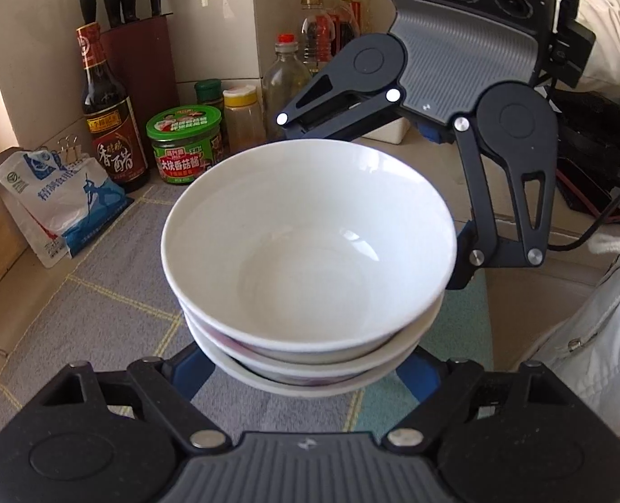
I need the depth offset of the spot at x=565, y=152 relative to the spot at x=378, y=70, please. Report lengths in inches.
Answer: 12.5
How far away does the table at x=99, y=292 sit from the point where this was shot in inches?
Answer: 11.2
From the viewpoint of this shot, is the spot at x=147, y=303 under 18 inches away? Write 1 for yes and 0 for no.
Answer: 1
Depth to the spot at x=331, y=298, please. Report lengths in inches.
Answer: 5.7
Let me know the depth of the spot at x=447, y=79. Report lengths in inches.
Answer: 5.5
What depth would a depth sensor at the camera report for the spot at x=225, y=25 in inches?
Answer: 15.4
